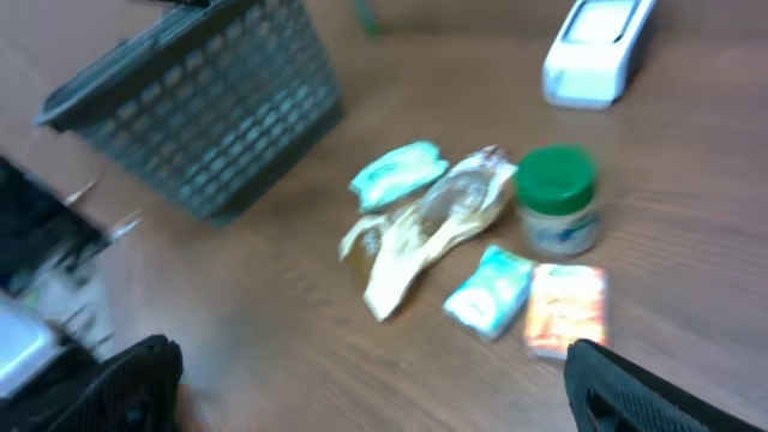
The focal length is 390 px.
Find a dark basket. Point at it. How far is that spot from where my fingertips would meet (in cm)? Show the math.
Where the fingertips would meet: pixel (379, 357), depth ≈ 9.5 cm
Dark basket: pixel (204, 103), depth ≈ 55.6 cm
Forward = object depth − fingertip depth = 55.6 − 9.5 = 46.1 cm
Right of the fingertips ≈ -25.2 cm
Down from the fingertips ≈ -19.4 cm
Straight-line distance = √(forward² + right² + down²) = √(46.1² + (-25.2)² + (-19.4)²) = 56.0 cm
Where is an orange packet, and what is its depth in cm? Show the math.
Pixel: (569, 287)
Edges: (565, 265), (565, 357)
Apparent size = 357 − 265 = 92 px
Real size ≈ 7.5 cm
Depth = focal length × real size ÷ apparent size = 390 × 7.5 ÷ 92 = 31.8 cm
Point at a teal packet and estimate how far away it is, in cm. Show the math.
Pixel: (484, 305)
Edges: (469, 325), (516, 256)
Apparent size = √((516 − 469)² + (325 − 256)²) = 83 px
Real size ≈ 7.5 cm
Depth = focal length × real size ÷ apparent size = 390 × 7.5 ÷ 83 = 35.2 cm
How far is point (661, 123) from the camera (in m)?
0.416
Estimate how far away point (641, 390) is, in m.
0.068
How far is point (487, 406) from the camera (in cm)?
30.8
